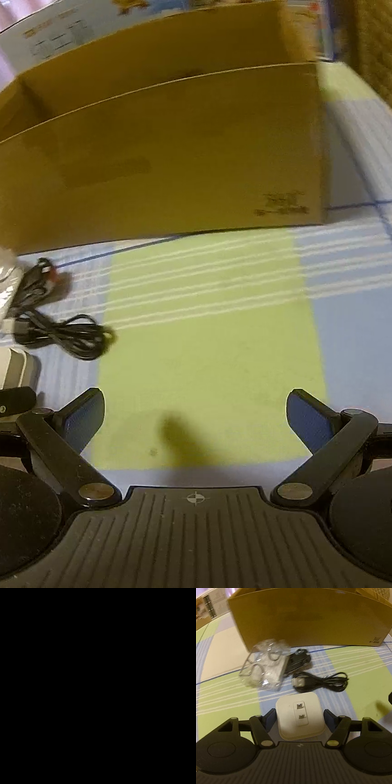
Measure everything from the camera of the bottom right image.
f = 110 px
<question>Depth reading at the small black toy car at pixel (298, 658)? I need it in centimeters. Number only.</question>
<answer>18.6</answer>
<question>Which is the more faraway one, the open cardboard box at pixel (311, 621) or the white plug-in charger at pixel (285, 708)?</question>
<answer>open cardboard box</answer>
<question>Measured side to side, is the white plug-in charger at pixel (285, 708) larger than 4.4 cm?</question>
<answer>yes</answer>
<question>I'm wondering how far the small black toy car at pixel (298, 658) is from the open cardboard box at pixel (311, 621). I need it in centimeters. Number only.</question>
<answer>6.8</answer>
